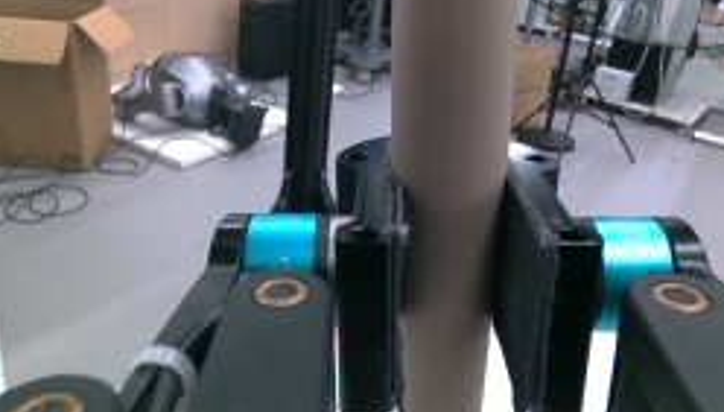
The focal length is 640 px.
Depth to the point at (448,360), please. 0.10 m
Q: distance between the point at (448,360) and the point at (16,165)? 2.44 m
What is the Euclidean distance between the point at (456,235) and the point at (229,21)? 3.44 m
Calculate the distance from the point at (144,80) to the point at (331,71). 1.37 m
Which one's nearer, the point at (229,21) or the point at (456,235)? the point at (456,235)
